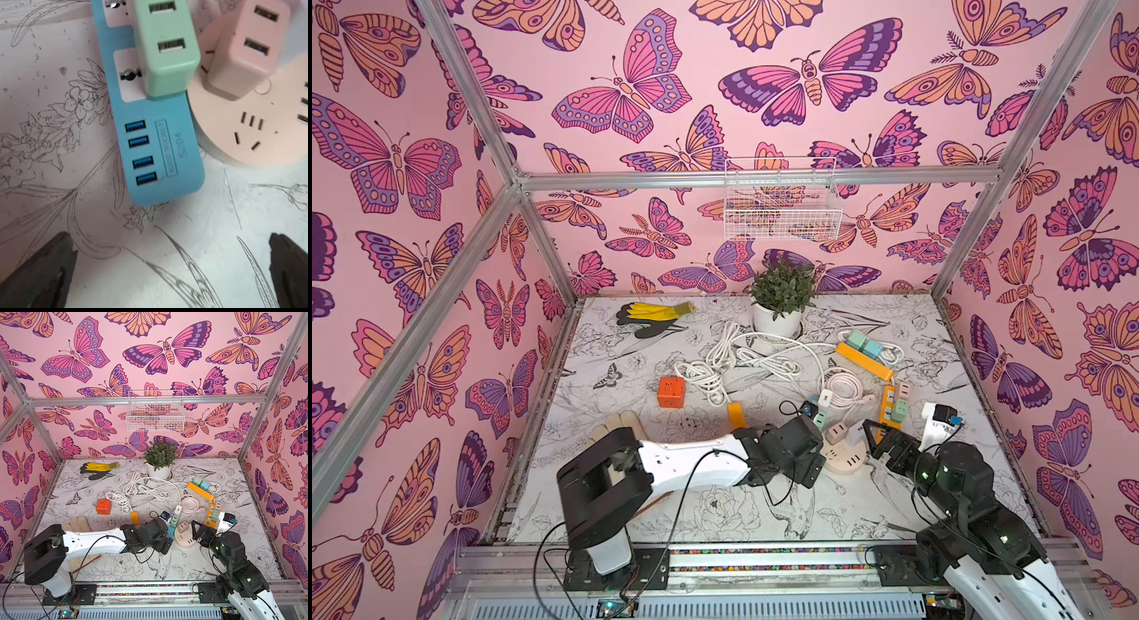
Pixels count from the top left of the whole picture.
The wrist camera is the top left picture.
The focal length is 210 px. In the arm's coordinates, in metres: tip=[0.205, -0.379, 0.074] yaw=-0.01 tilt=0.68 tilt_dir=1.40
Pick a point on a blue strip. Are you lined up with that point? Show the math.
Blue strip: at (164, 148)
Spot straight below the gripper: (163, 216)
Offset right in the image ≈ -0.001 m
Offset up in the image ≈ 0.043 m
Image right, in the arm's axes = (cos(yaw), sin(yaw)) = (cos(-0.01), sin(-0.01)) = (1.000, -0.010)
Image up, in the arm's axes = (-sin(yaw), cos(yaw)) = (0.010, 1.000)
Move = offset right × image right + offset up × image up = -0.001 × (1.000, -0.010) + 0.043 × (0.010, 1.000) = (-0.001, 0.043) m
Goal = tip + move = (0.205, -0.379) + (-0.001, 0.043) = (0.204, -0.336) m
Length of the move = √((-0.001)² + 0.043²) = 0.043 m
Lined up (within 0.02 m)? 0.043 ≥ 0.02, so no
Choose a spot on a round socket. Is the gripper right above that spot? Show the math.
Round socket: at (273, 136)
Spot straight below the gripper: (163, 216)
Offset right in the image ≈ 0.072 m
Offset up in the image ≈ 0.051 m
Image right, in the arm's axes = (cos(yaw), sin(yaw)) = (cos(-0.01), sin(-0.01)) = (1.000, -0.010)
Image up, in the arm's axes = (-sin(yaw), cos(yaw)) = (0.010, 1.000)
Move = offset right × image right + offset up × image up = 0.072 × (1.000, -0.010) + 0.051 × (0.010, 1.000) = (0.073, 0.050) m
Goal = tip + move = (0.205, -0.379) + (0.073, 0.050) = (0.278, -0.329) m
Length of the move = √(0.073² + 0.050²) = 0.088 m
Lined up (within 0.02 m)? 0.088 ≥ 0.02, so no
